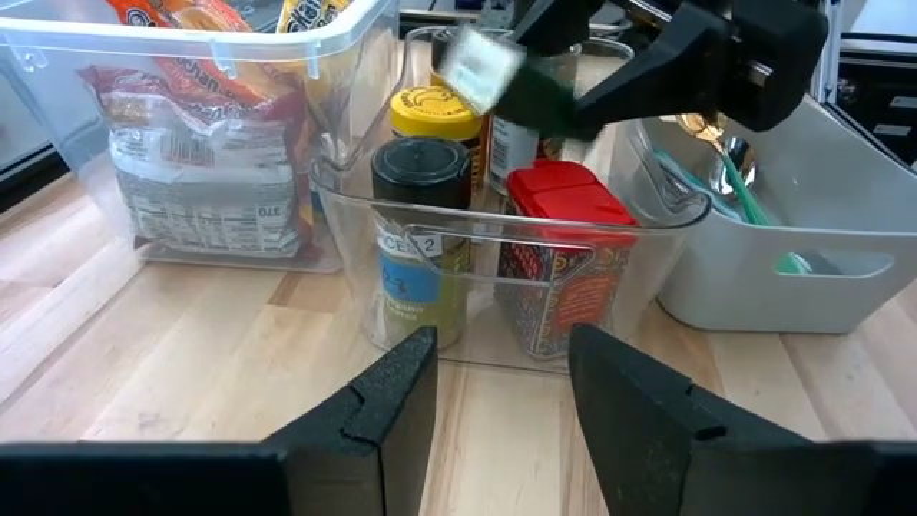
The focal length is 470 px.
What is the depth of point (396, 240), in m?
0.19
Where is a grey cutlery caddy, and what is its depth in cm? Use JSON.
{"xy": [803, 245], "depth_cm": 22.1}
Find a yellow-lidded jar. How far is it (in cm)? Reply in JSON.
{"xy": [434, 116], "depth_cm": 23.2}
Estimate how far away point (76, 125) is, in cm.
23.5
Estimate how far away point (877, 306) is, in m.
0.25
